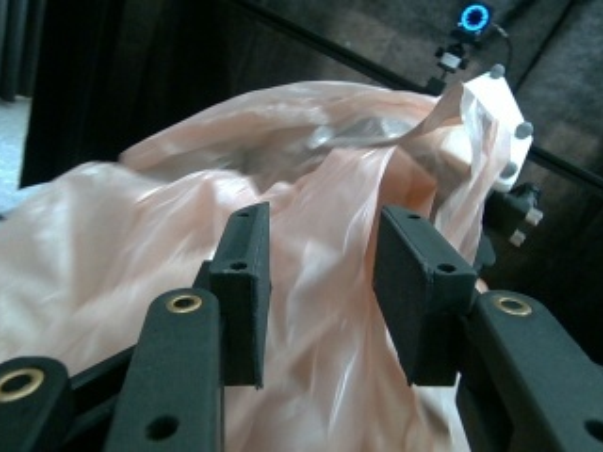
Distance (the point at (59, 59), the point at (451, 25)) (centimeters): 118.5
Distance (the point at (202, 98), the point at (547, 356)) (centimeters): 141.6
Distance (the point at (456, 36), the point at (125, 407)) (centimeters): 120.9
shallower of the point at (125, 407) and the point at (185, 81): point at (125, 407)
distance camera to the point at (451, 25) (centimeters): 108.2
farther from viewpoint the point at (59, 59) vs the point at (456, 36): point at (59, 59)
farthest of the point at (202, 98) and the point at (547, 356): point at (202, 98)
